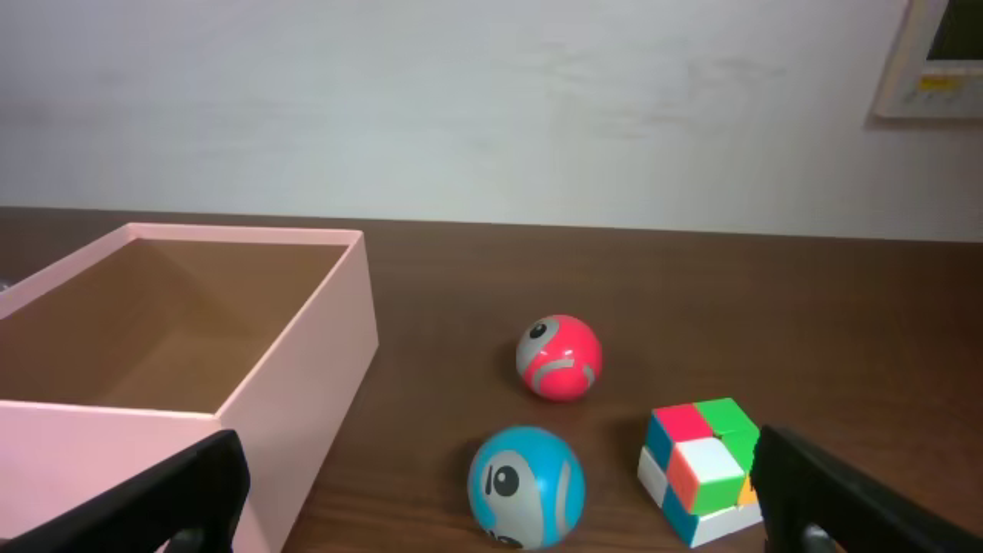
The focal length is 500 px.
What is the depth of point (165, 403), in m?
0.352
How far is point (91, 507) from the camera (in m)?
0.067
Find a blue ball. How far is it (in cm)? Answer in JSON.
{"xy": [527, 475], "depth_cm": 23.4}
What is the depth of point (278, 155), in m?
0.633
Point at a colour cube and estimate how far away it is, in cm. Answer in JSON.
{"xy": [701, 438], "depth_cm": 25.9}
